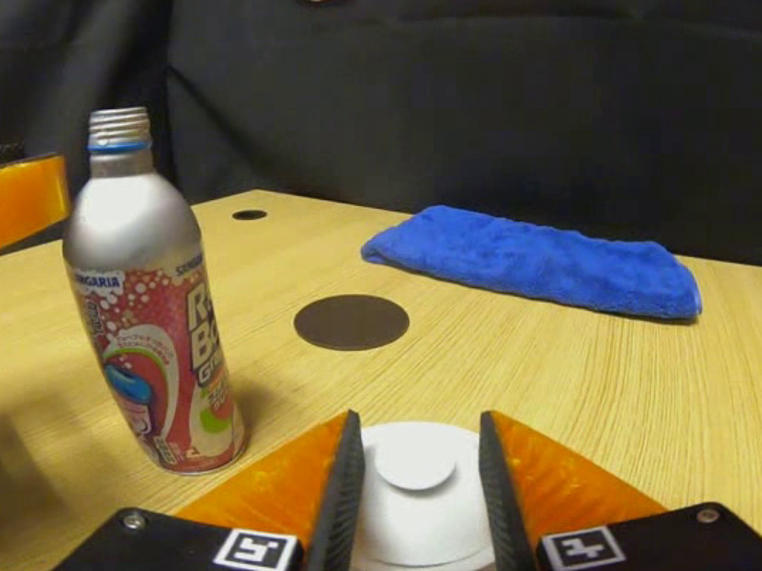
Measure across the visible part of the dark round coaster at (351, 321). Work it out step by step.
Real size ≈ 9.2 cm
Opposite edges: (293, 322), (408, 322)
Apparent size = 408 - 293 = 115 px
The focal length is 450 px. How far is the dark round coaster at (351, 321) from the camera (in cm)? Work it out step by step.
Distance = focal length × real size / apparent size = 450 × 9.2 / 115 = 36.0 cm
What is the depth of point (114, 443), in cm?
19.5
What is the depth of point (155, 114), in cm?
85.9
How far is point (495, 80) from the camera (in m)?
0.519
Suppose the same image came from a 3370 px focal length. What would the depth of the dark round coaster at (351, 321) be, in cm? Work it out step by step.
Distance = focal length × real size / apparent size = 3370 × 9.2 / 115 = 269.6 cm
